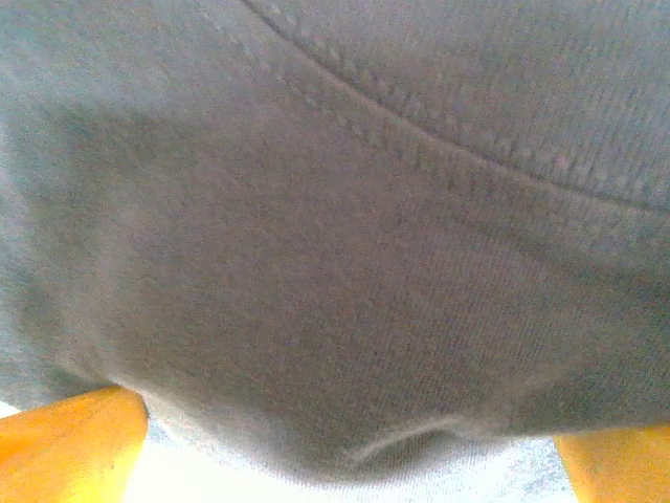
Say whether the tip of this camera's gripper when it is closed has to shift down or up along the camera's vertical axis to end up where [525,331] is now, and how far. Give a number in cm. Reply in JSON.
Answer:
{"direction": "up", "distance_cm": 1.9}

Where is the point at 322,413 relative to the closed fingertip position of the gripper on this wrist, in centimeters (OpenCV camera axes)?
(-0.5, -0.2, -1.1)

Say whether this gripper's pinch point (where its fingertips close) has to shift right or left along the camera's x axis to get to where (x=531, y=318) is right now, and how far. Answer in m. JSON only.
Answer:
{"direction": "right", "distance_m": 0.035}

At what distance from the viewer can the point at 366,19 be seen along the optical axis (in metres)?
0.07

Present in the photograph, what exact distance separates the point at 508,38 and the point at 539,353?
57 millimetres

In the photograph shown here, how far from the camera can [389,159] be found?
0.07 metres

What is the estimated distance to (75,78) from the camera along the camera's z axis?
7.8 cm

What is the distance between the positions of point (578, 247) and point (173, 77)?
8.1cm

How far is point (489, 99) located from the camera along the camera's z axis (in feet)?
0.23

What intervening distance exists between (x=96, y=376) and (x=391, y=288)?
69mm

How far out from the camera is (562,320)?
7.6cm

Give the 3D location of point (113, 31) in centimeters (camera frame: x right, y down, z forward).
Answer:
(-4.2, -4.1, 7.4)

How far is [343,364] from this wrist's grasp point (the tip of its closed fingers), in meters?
0.02

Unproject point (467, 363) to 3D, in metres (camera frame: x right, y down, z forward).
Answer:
(0.025, 0.021, 0.078)

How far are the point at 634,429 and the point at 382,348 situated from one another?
4.5cm

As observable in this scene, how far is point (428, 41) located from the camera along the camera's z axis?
69 millimetres

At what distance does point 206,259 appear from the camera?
8.0 centimetres

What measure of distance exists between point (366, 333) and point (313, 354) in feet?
0.04

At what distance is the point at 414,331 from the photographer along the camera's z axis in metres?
0.08

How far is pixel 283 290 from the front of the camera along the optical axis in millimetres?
79

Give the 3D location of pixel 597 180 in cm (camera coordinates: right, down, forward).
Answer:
(4.5, -1.2, 7.0)

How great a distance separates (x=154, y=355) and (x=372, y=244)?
2.00 inches
